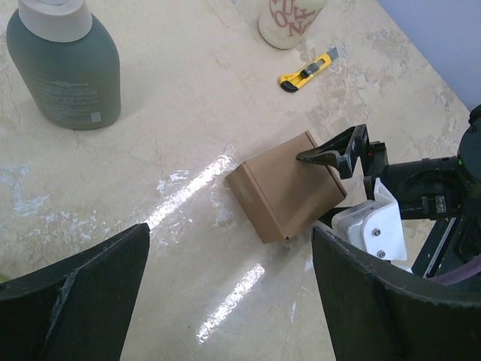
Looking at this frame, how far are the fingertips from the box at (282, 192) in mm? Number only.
206
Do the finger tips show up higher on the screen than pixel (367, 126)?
no
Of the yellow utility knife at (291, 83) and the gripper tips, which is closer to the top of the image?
the yellow utility knife at (291, 83)
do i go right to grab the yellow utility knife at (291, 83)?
yes
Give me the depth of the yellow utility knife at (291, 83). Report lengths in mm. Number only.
470
